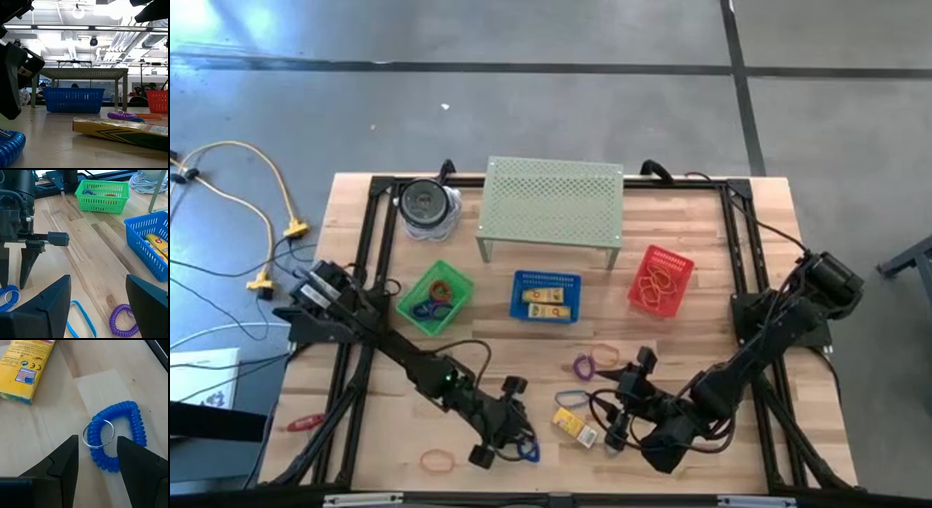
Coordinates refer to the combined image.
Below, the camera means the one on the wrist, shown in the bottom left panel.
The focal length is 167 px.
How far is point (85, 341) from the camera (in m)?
0.174
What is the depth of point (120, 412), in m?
0.135
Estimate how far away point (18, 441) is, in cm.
12.4
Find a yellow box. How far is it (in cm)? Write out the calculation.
Location: (27, 360)
Opposite edges: (6, 351), (45, 366)
Apparent size = √((45 − 6)² + (366 − 351)²) = 42 px
Physical size ≈ 3.6 cm
Depth = focal length × physical size / apparent size = 167 × 3.6 / 42 = 14.3 cm
